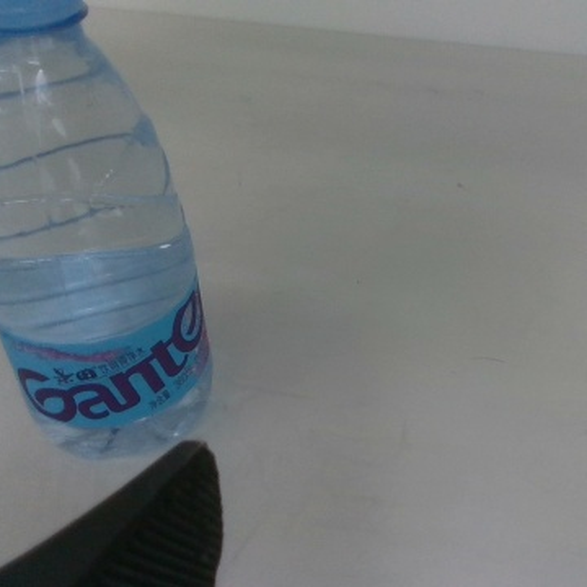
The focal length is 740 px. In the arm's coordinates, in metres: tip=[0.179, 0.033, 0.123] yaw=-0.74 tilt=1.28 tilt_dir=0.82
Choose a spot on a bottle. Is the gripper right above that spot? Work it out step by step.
Bottle: at (75, 233)
Where the gripper would land: below the image
Gap right in the image ~ -0.098 m
Gap up in the image ~ 0.099 m
Image right, in the arm's axes = (cos(yaw), sin(yaw)) = (cos(-0.74), sin(-0.74)) = (0.738, -0.674)
Image up, in the arm's axes = (-sin(yaw), cos(yaw)) = (0.674, 0.738)
Move = gap right * image right + gap up * image up = -0.098 * (0.738, -0.674) + 0.099 * (0.674, 0.738) = (-0.006, 0.139) m
New position = tip + move = (0.179, 0.033) + (-0.006, 0.139) = (0.173, 0.172) m
Length of the move = sqrt((-0.006)**2 + 0.139**2) = 0.139 m
Lined up (within 0.02 m)? 0.139 >= 0.02, so no
